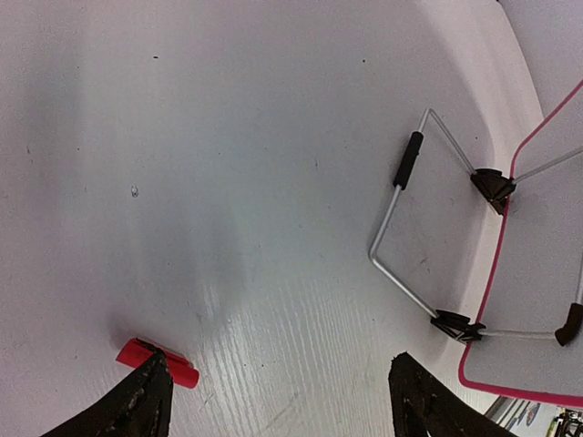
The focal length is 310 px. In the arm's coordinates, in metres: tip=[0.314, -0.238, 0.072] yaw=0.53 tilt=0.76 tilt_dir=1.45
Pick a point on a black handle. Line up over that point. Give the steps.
Black handle: at (407, 161)
Spot straight below the gripper: (219, 326)
Error right in the image ≈ 0.141 m
Error up in the image ≈ 0.108 m
Image right, in the arm's axes = (cos(yaw), sin(yaw)) = (cos(0.53), sin(0.53)) = (0.863, 0.506)
Image up, in the arm's axes = (-sin(yaw), cos(yaw)) = (-0.506, 0.863)
Move = error right · image right + error up · image up = 0.141 · (0.863, 0.506) + 0.108 · (-0.506, 0.863) = (0.067, 0.165) m
Target = tip + move = (0.314, -0.238) + (0.067, 0.165) = (0.381, -0.073) m
Distance to move = √(0.067² + 0.165²) = 0.178 m
Lined up before moving (within 0.02 m)? 0.178 ≥ 0.02, so no
